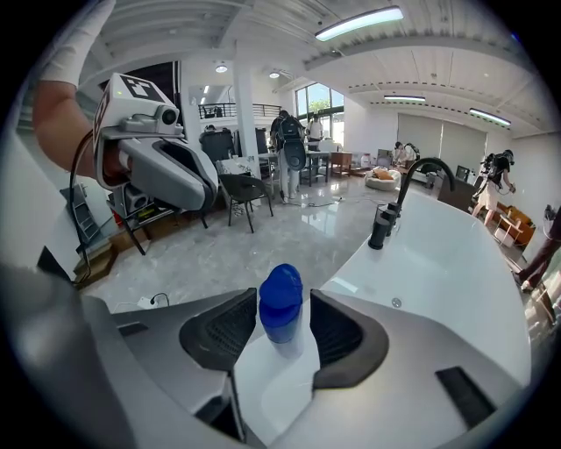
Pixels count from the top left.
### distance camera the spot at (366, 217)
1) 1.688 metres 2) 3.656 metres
1

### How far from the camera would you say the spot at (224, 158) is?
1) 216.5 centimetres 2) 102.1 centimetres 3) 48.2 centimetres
1

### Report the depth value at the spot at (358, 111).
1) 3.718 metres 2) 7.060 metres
1

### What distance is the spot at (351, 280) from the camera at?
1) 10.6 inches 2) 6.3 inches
1

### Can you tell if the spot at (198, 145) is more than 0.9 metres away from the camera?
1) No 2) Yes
2

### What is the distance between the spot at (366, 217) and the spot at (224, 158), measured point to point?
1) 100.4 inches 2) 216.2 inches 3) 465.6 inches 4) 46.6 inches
1

